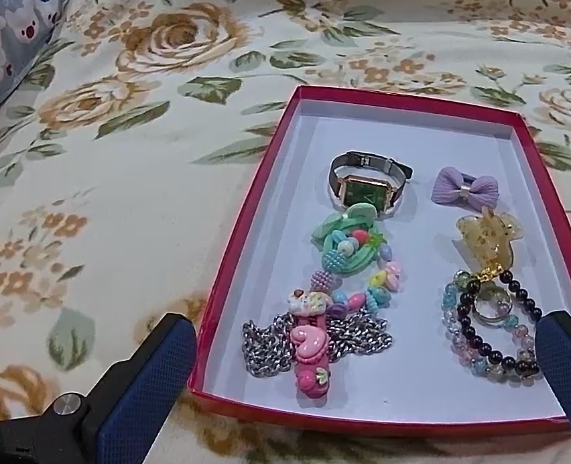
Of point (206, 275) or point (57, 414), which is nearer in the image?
point (57, 414)

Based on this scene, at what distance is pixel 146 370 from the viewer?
0.296 feet

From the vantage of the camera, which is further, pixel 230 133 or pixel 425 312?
pixel 230 133

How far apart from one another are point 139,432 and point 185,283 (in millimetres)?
177

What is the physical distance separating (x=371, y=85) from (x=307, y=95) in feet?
0.370

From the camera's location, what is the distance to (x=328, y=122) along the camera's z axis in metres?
0.372

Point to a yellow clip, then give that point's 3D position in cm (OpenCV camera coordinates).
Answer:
[486, 239], at (12.5, 0.6, 23.8)

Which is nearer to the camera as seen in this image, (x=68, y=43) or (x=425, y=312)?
(x=425, y=312)

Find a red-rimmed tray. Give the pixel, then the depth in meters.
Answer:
(244,224), 0.257 meters

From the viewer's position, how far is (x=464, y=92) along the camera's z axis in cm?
41.5

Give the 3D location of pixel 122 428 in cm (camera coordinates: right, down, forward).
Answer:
(-3.7, 4.2, 7.7)

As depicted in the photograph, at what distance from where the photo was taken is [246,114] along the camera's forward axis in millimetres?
422

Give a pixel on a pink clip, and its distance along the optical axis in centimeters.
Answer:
(308,353), 20.0 centimeters

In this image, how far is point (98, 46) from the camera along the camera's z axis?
1.729ft

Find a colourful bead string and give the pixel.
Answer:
[359, 262]

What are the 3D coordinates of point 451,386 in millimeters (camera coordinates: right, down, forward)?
(84, 84, 195)

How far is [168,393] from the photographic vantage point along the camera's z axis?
0.099 meters

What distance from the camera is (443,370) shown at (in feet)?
0.663

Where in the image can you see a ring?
(490,318)

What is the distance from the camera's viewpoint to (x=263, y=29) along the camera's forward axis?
0.528m

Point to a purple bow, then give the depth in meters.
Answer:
(462, 186), 0.283 meters

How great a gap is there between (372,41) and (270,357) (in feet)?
1.520

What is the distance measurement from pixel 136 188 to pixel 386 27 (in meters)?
0.419
